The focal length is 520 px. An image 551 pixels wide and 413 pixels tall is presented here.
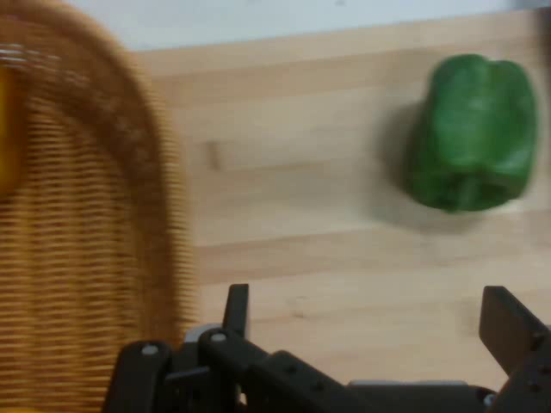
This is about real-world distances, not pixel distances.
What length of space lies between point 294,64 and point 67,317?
0.718ft

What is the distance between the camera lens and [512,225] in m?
0.33

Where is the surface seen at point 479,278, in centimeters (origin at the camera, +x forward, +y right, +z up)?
(32.1, 12.4, -4.4)

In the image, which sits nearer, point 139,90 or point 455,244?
point 139,90

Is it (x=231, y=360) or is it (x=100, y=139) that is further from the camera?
(x=100, y=139)

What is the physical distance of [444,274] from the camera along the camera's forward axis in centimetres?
32.2

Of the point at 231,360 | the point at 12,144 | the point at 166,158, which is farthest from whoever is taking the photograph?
the point at 12,144

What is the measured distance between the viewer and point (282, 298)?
322 millimetres

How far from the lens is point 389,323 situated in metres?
0.32

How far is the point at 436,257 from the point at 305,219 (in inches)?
3.33

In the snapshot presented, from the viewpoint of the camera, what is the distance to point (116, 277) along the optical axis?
0.32 meters

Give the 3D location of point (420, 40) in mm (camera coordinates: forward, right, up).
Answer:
(358, 98, 113)

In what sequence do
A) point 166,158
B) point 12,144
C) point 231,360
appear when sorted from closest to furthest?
point 231,360 → point 166,158 → point 12,144

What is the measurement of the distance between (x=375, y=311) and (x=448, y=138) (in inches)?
4.36

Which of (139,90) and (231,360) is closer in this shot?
(231,360)

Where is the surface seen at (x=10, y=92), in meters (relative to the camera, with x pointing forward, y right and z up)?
(0.316, -0.159, 0.068)

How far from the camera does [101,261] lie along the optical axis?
32.7 centimetres

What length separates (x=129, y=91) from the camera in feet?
0.94

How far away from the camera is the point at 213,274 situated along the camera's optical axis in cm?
32.6

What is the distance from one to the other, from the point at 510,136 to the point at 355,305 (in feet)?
0.43

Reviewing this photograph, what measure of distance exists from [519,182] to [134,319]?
237 millimetres

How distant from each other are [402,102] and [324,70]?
5.7cm

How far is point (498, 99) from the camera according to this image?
29.9cm
